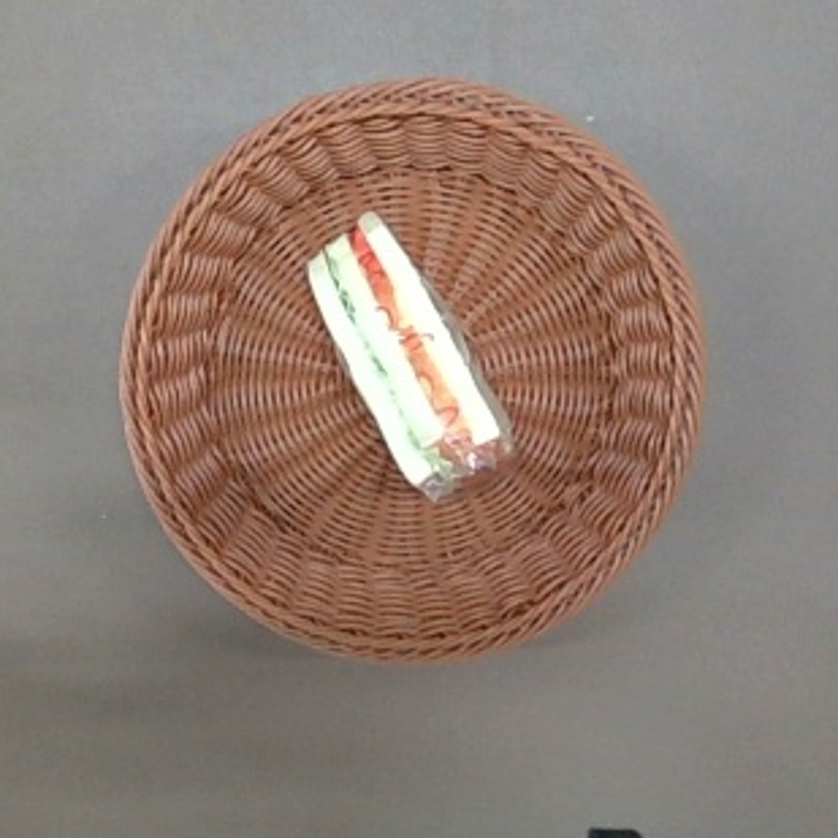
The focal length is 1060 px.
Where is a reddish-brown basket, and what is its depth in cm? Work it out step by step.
Location: (267, 473)
Edges: (206, 578), (621, 164)
Size in the image = √((621 - 206)² + (578 - 164)²) = 586 px
Actual size ≈ 29.2 cm
Depth = focal length · actual size / size in the image = 1060 · 29.2 / 586 = 52.8 cm
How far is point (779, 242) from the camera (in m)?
0.565
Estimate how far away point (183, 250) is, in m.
0.520
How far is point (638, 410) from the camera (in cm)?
55.3
